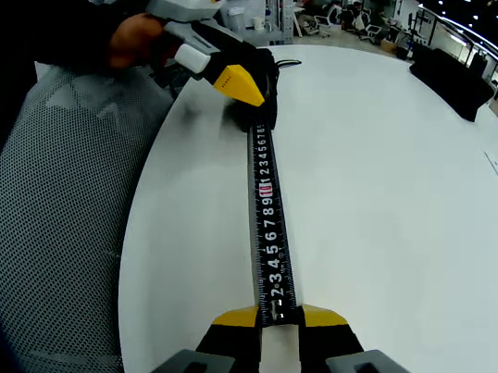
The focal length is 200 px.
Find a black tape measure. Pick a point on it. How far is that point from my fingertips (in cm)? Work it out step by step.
Where the fingertips would meet: at (279, 303), depth: about 12.5 cm
Black tape measure: at (273, 278), depth: about 12.5 cm
Ahead = object depth - fingertip depth = 12.5 - 12.5 = 0.0 cm
Right of the fingertips: about -0.4 cm
Down from the fingertips: about -2.0 cm
Distance = sqrt(ahead^2 + right^2 + down^2) = sqrt(0.0^2 + (-0.4)^2 + (-2.0)^2) = 2.0 cm
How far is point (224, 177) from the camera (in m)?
0.180
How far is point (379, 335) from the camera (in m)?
0.110
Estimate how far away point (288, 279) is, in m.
0.125
